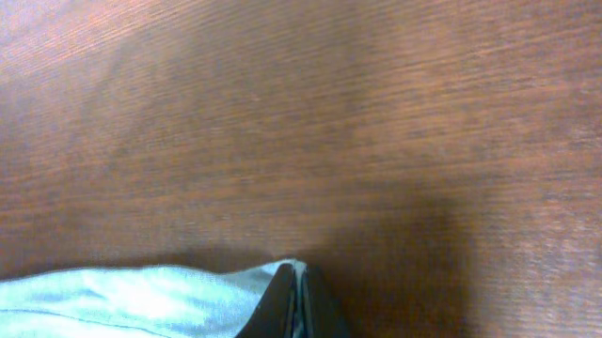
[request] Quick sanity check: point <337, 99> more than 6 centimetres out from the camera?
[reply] Yep
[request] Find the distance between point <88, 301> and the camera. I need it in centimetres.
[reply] It's 13.6 centimetres away.
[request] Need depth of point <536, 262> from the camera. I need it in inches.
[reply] The camera is 3.1 inches from point <536, 262>.
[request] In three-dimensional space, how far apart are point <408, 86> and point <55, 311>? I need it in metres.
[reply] Roughly 0.184 metres.
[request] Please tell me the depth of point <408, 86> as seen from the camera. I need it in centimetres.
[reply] Depth: 10.1 centimetres.
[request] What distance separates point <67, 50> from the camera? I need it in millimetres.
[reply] 194 millimetres, roughly.
